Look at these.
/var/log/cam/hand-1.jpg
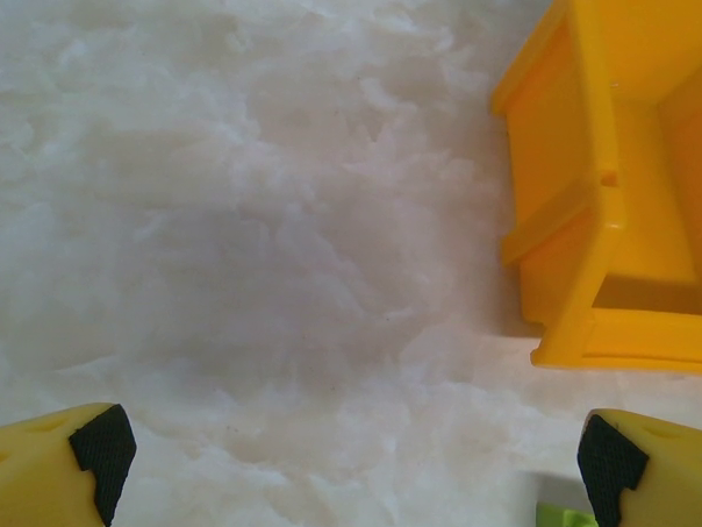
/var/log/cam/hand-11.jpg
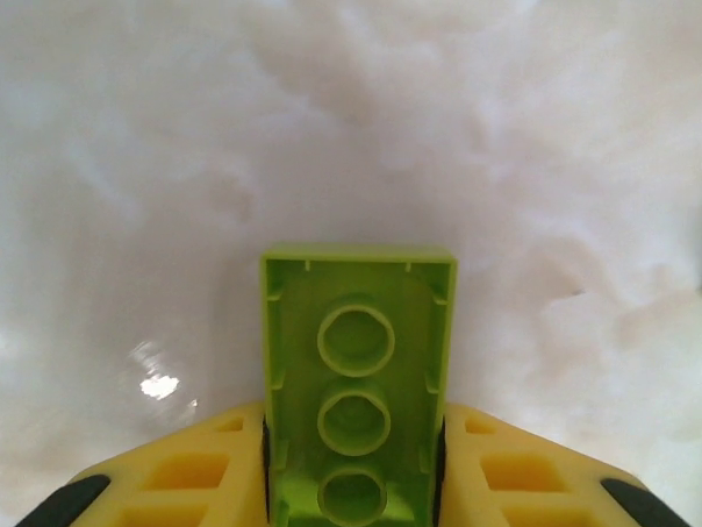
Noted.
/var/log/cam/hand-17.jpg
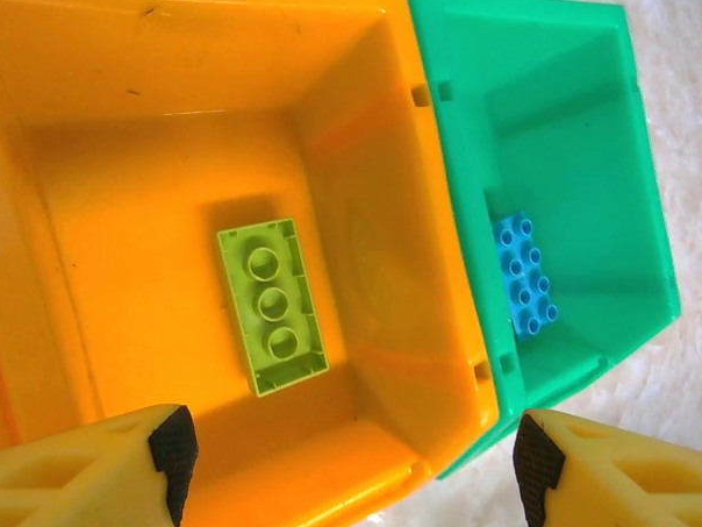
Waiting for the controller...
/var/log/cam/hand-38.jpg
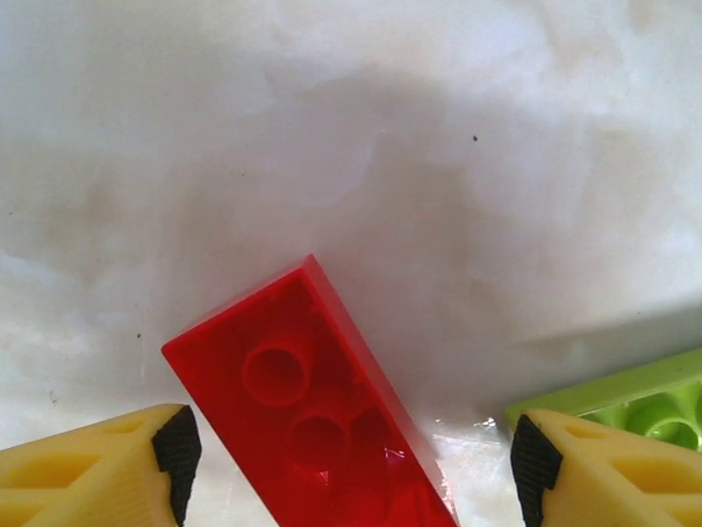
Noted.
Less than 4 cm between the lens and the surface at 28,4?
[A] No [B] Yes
A
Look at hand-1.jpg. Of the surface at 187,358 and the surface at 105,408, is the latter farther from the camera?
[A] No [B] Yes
A
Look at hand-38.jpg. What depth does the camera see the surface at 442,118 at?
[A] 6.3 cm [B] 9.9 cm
B
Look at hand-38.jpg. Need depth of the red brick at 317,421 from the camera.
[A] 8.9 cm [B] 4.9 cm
A
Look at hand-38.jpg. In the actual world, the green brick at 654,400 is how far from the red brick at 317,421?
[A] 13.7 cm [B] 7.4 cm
B
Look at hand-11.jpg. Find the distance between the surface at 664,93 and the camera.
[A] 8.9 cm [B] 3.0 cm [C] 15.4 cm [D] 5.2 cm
A
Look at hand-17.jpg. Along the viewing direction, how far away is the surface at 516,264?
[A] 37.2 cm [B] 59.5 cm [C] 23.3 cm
C
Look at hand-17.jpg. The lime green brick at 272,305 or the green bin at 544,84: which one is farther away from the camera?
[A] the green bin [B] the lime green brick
A
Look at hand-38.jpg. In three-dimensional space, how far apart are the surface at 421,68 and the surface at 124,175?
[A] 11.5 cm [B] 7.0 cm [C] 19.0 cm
B
